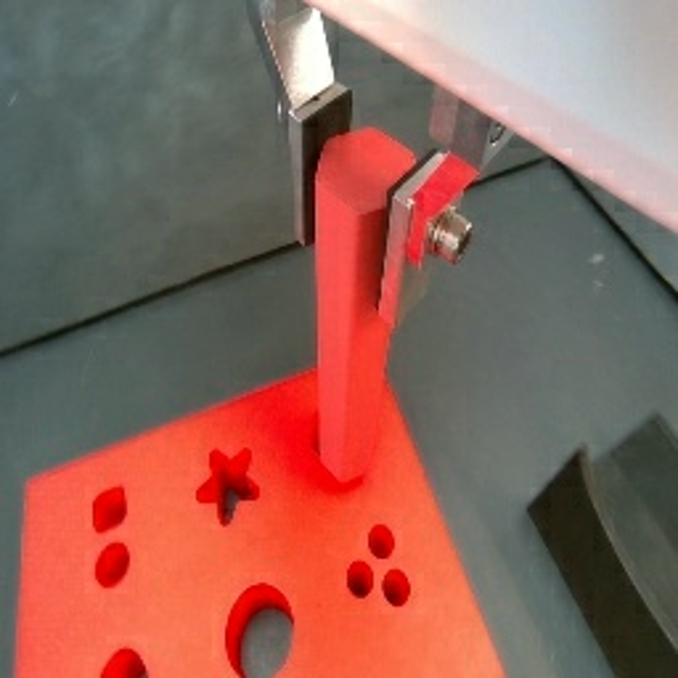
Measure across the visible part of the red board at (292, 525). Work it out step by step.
Real size ≈ 24.2 cm
Edges: (25, 525), (443, 525)
Size in the image = 443 − 25 = 418 px
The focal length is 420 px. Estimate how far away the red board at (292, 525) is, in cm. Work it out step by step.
Depth = focal length × real size / size in the image = 420 × 24.2 / 418 = 24.3 cm
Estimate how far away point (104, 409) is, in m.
0.327
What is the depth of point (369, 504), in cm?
24.7
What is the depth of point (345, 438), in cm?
20.1
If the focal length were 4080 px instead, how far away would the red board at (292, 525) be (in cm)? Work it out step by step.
Depth = focal length × real size / size in the image = 4080 × 24.2 / 418 = 236.2 cm
